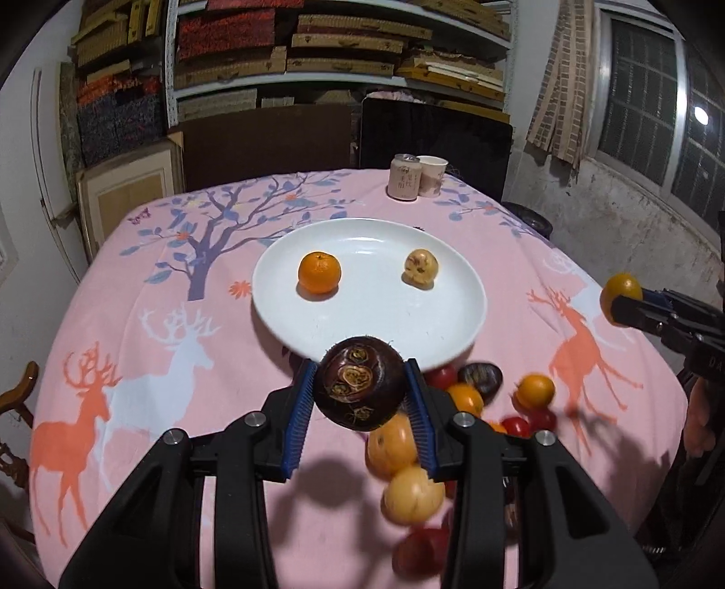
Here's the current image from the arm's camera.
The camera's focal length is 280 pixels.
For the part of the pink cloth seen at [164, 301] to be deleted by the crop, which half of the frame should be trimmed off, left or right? left
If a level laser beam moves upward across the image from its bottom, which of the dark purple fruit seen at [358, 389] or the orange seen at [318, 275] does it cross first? the dark purple fruit
